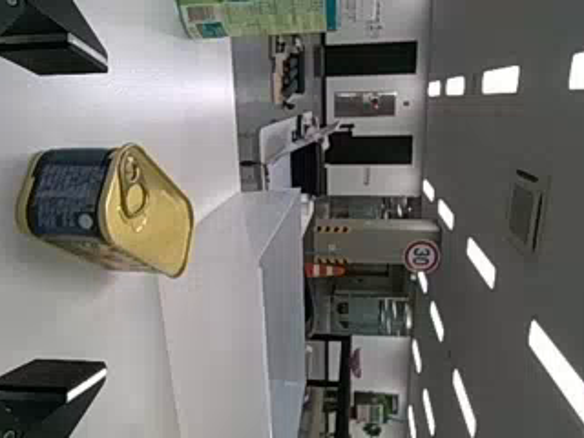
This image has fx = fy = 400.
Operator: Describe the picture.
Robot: A sideways view shows a gold-topped can on a white surface between two black gripper fingers, with part of a green container nearby and a large indoor space with ceiling lights behind.
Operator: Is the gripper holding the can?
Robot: No, it isn't.
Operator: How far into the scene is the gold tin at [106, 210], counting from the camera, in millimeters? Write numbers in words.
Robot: One hundred eighty-six millimetres.
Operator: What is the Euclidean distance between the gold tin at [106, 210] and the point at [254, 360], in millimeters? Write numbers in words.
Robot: One hundred ninety-four millimetres.
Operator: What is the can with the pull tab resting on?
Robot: The can is resting on a white surface.
